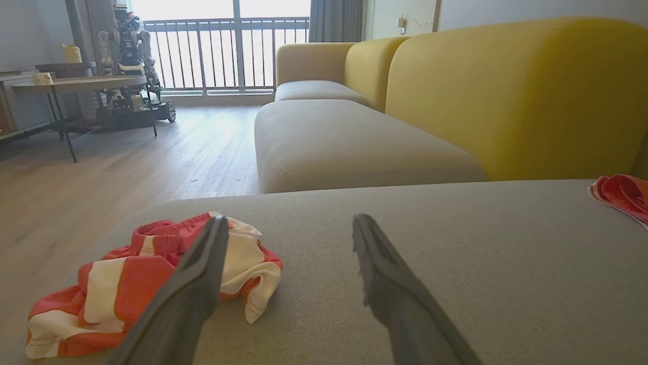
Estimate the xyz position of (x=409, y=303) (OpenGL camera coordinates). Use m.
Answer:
(0.019, -0.028, -0.073)

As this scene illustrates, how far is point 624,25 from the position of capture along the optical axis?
735 millimetres

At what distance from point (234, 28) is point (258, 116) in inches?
113.72

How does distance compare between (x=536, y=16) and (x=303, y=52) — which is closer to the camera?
(x=536, y=16)

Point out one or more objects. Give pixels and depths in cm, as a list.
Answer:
- shorts [114,287]: 24.5 cm

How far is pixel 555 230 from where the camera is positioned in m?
0.429

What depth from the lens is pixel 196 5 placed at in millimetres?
3716

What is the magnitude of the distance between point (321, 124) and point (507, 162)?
570mm

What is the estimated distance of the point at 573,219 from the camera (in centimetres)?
46.2

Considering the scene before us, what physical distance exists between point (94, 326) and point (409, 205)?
0.415m

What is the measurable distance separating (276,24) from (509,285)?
417.2 cm

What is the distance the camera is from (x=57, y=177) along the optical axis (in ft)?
5.194

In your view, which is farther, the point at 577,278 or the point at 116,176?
the point at 116,176

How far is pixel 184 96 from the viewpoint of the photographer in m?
3.863

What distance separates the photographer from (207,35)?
12.586ft

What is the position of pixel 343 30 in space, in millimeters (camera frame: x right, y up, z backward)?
(219, 1748, -3761)

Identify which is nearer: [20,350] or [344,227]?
[20,350]

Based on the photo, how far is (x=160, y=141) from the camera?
2.334m
